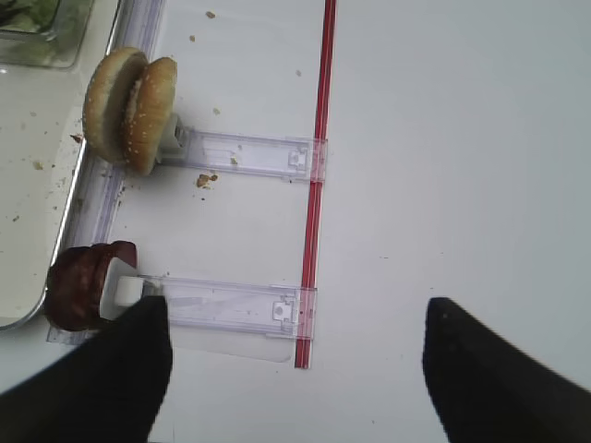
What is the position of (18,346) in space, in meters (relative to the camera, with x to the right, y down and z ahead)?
(-0.202, 0.101, 0.328)

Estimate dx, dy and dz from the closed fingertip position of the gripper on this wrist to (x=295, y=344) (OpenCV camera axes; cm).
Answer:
(-0.2, 7.0, 22.0)

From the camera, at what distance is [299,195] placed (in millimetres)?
377

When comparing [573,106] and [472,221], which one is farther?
[573,106]

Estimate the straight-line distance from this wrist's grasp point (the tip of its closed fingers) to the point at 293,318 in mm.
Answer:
231

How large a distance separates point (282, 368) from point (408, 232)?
14.8 cm

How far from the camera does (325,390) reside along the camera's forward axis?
330mm

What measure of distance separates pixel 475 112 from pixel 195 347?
12.32 inches

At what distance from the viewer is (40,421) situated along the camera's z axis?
0.215 feet

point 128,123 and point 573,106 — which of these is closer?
point 128,123

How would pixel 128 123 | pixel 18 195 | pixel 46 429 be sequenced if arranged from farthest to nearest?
pixel 18 195
pixel 128 123
pixel 46 429

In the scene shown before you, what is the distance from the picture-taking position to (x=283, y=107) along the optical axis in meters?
0.402

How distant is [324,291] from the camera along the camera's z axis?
0.353 metres

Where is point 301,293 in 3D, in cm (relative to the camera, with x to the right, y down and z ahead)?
(0.3, 6.7, 35.1)

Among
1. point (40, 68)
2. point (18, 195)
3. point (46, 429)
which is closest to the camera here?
point (46, 429)

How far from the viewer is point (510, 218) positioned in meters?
0.380

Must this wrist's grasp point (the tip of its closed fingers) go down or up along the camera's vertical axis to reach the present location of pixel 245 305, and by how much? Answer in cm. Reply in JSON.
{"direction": "down", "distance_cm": 4.2}

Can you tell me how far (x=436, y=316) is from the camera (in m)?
0.109

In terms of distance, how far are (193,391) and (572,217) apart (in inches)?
13.19

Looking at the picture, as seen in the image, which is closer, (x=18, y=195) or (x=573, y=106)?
(x=18, y=195)

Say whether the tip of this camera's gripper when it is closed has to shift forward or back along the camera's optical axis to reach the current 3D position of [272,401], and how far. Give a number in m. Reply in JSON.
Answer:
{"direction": "forward", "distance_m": 0.207}

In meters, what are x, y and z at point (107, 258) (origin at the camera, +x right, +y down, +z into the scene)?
(-0.124, 0.033, 0.294)

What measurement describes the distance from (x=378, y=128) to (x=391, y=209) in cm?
7.5

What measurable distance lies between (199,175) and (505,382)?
0.327m

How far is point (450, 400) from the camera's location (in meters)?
0.102

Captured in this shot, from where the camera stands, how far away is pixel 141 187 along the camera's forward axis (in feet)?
1.219

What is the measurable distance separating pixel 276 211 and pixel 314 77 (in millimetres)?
134
